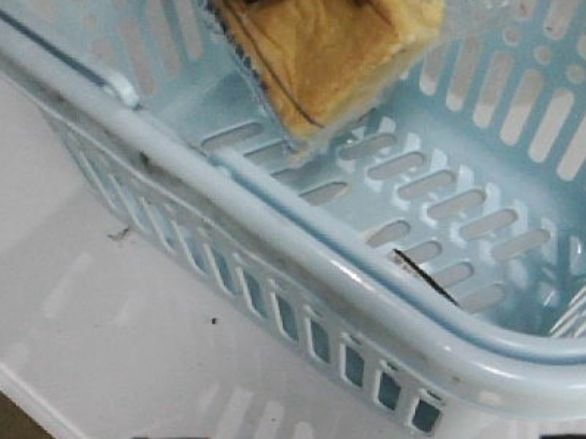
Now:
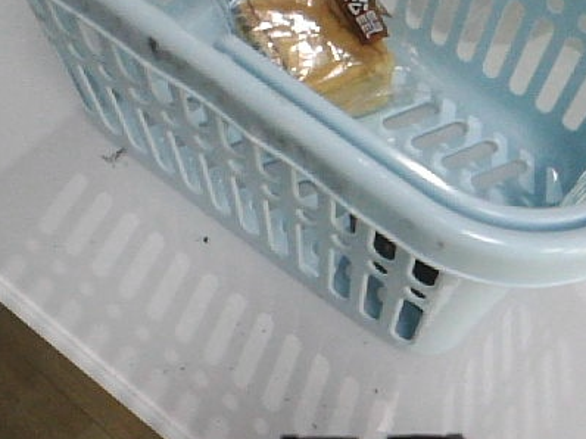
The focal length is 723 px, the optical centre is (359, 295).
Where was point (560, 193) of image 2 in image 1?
[585, 265]
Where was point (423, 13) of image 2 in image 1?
[437, 80]
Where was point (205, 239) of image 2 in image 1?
[213, 320]
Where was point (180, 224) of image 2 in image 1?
[187, 305]
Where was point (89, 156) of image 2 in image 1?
[94, 235]
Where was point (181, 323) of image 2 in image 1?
[188, 411]
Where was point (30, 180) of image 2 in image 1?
[34, 261]
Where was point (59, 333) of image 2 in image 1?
[61, 425]
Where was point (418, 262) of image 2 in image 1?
hidden
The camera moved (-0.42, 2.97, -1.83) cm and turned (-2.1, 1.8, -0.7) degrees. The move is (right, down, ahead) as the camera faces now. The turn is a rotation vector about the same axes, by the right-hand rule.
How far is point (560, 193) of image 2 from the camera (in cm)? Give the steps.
In image 1: (585, 265)
Lens distortion: small
With the camera's turn undone = (585, 265) rotated by (2.1, -1.8, 0.7) degrees = (561, 241)
Disparity in y = 241 − 193 = 48 px
Pixels from centre = 241 − 295 = -54 px
Depth = (focal length × move down − pixels from centre × move ahead) ÷ disparity = (723 × 2.97 − (-54) × (-1.83)) ÷ 48 = (2147.31 − 98.82) ÷ 48 = 2048.49 ÷ 48 = 42.7 cm
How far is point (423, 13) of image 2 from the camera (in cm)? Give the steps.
In image 1: (437, 80)
Lens distortion: small
With the camera's turn undone = (437, 80) rotated by (2.1, -1.8, 0.7) degrees = (418, 52)
Disparity in y = 52 − 13 = 39 px
Pixels from centre = 52 − 295 = -243 px
Depth = (focal length × move down − pixels from centre × move ahead) ÷ disparity = (723 × 2.97 − (-243) × (-1.83)) ÷ 39 = (2147.31 − 444.69) ÷ 39 = 1702.62 ÷ 39 = 43.7 cm
